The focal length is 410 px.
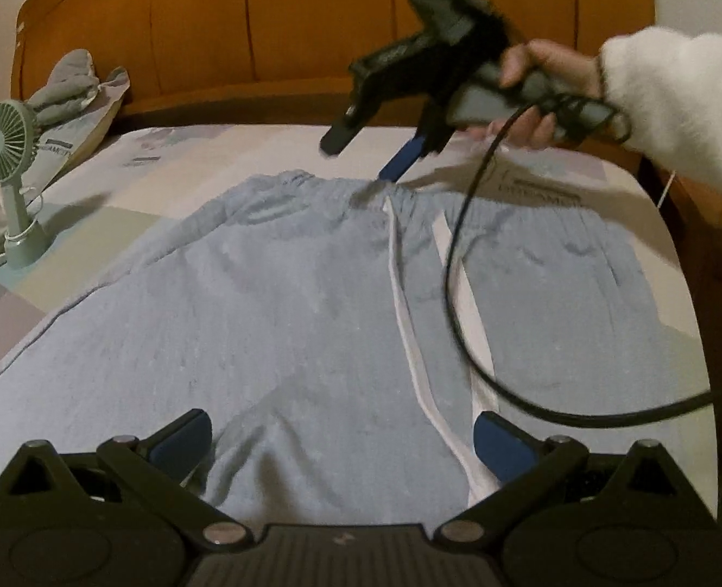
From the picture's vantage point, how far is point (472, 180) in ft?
1.33

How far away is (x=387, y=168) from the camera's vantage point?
37.9 cm

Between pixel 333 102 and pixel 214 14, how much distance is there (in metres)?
0.30

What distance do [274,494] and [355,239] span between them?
0.630 ft

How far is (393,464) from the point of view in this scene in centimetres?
17.7

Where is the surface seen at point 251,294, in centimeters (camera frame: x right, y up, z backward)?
(-7.9, -0.1, -28.8)

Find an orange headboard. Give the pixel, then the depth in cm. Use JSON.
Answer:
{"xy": [293, 23], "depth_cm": 53.7}

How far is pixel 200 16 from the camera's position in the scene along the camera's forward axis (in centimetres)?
57.4

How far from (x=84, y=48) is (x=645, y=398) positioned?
1.20 metres

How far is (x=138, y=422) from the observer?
8.13 inches

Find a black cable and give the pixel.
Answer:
(449, 289)

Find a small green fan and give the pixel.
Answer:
(8, 168)

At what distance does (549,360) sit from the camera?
0.712ft

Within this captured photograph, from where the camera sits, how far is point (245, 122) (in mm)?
655

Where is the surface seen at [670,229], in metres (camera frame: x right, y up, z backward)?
(0.373, 0.083, -0.381)

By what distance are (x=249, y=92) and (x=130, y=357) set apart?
54.1 cm

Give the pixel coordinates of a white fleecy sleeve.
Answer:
[696, 114]

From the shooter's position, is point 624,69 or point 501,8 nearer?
point 624,69

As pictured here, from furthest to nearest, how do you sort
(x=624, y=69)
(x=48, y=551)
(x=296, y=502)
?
1. (x=624, y=69)
2. (x=296, y=502)
3. (x=48, y=551)

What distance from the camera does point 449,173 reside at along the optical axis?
419 mm

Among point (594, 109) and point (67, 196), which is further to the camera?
point (67, 196)
